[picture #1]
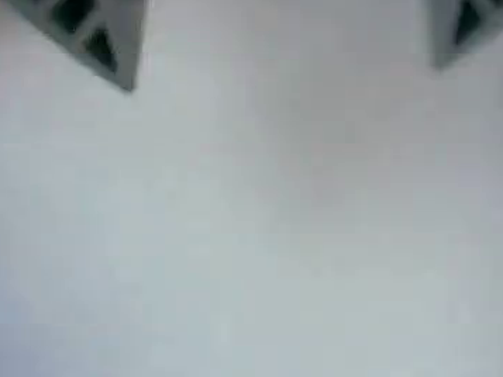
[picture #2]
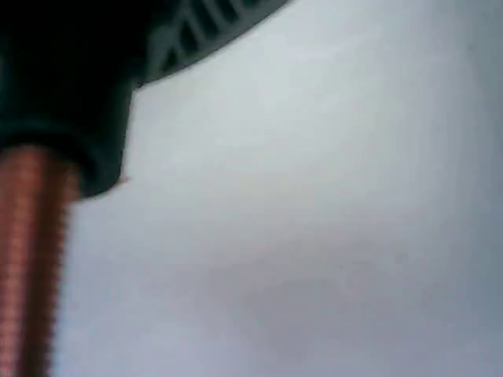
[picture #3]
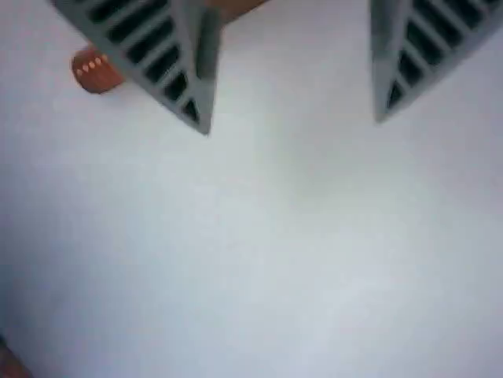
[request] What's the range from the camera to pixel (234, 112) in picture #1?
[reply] 16.7 cm
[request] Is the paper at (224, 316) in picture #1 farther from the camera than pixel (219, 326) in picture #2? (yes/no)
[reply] no
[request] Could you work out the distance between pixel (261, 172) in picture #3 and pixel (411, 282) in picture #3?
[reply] 8.5 cm
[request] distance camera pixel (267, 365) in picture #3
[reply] 15.3 cm
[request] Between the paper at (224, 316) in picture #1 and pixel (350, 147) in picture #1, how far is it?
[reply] 5.5 cm
